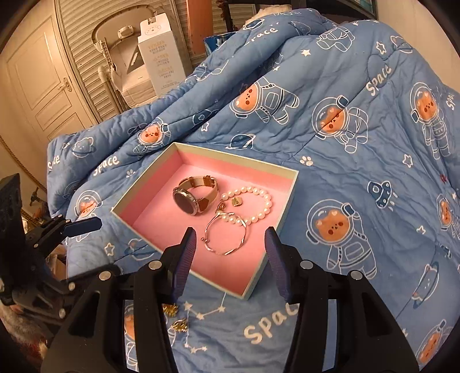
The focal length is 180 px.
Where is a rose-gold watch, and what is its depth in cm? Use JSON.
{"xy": [192, 197], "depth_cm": 21.4}
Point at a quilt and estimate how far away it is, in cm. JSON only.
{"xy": [359, 172], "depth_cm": 22.6}
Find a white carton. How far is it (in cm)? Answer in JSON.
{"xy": [161, 54], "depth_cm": 40.4}
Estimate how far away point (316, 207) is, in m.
0.21
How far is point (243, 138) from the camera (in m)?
0.31
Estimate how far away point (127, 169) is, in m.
0.31
